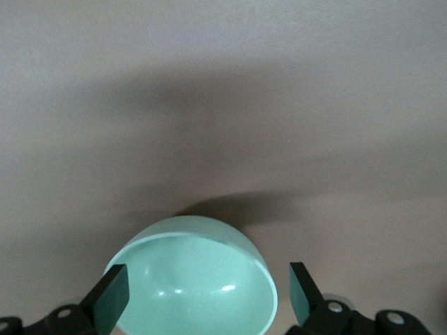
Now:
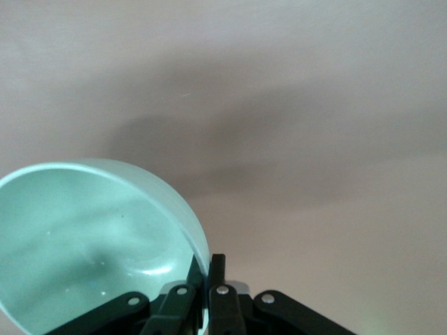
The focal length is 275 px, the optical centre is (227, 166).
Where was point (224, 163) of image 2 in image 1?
[31, 221]
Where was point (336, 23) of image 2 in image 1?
[113, 71]
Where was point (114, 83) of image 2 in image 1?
out of view
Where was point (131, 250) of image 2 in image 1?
out of view
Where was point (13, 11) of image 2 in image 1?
out of view
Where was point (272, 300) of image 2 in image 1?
on the gripper
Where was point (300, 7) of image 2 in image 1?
[67, 51]
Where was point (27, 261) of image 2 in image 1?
out of view
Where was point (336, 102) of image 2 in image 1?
[138, 158]
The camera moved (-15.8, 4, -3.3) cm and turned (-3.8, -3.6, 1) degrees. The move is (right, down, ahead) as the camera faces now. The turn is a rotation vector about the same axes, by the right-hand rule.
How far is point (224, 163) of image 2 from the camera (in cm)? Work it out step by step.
Match in image 1: (31, 221)
Lens distortion: small
With the camera's turn undone = (31, 221) rotated by (3.8, 3.6, -1) degrees = (59, 203)
Disparity in x = 59 − 224 = -165 px
Pixels from centre = 59 − 227 = -168 px
Depth = (focal length × move right − pixels from centre × move ahead) ÷ disparity = (275 × (-15.8) − (-168) × (-3.3)) ÷ (-165) = (-4345 − 554.4) ÷ (-165) = -4899.4 ÷ (-165) = 29.7 cm
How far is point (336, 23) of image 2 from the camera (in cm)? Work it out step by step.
Match in image 1: (113, 71)
Lens distortion: small
With the camera's turn undone = (113, 71) rotated by (3.8, 3.6, -1) degrees = (128, 55)
Disparity in x = 128 − 336 = -208 px
Pixels from centre = 128 − 227 = -99 px
Depth = (focal length × move right − pixels from centre × move ahead) ÷ disparity = (275 × (-15.8) − (-99) × (-3.3)) ÷ (-208) = (-4345 − 326.7) ÷ (-208) = -4671.7 ÷ (-208) = 22.5 cm
